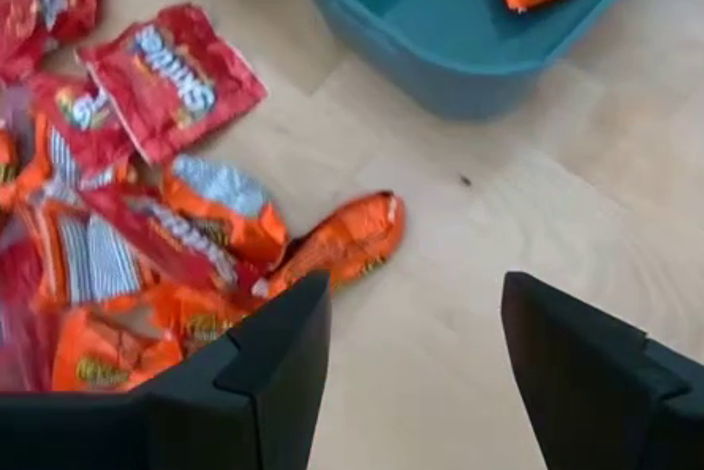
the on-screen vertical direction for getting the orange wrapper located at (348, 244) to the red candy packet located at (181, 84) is up
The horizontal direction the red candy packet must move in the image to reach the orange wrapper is right.
